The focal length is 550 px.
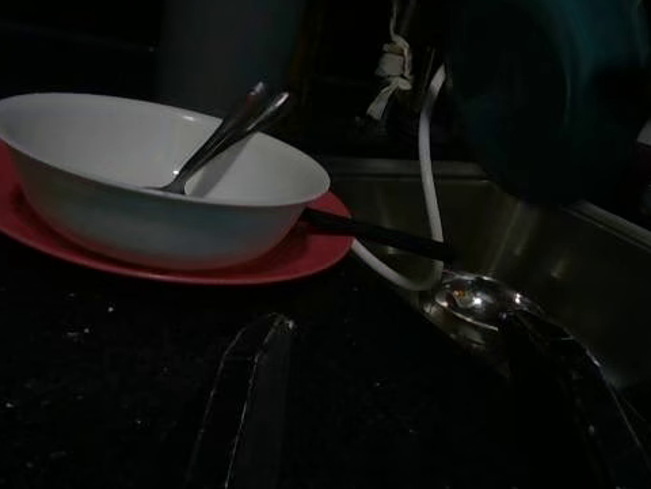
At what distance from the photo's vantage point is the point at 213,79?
1.470 feet

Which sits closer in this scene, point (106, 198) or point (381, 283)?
point (106, 198)

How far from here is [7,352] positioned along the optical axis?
19.9 centimetres

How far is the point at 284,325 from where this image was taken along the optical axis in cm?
10.3

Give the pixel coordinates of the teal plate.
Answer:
(552, 64)

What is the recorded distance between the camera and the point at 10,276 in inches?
9.40

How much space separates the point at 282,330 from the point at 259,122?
258 millimetres

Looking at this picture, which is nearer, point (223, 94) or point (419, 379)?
point (419, 379)

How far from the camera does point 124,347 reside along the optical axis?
21.8 centimetres

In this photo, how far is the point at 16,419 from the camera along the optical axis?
0.175 metres

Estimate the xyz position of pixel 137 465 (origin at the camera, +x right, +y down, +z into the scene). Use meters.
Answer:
(-0.057, 0.067, 0.170)

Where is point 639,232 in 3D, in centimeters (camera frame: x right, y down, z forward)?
(39.5, -1.5, 67.5)

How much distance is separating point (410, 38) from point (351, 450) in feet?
1.857

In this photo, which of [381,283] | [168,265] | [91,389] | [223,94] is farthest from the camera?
[223,94]

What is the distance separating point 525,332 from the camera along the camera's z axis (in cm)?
9.5

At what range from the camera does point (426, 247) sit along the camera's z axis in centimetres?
31.9

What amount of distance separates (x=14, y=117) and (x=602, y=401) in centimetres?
27.6

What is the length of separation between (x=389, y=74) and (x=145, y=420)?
0.546 meters
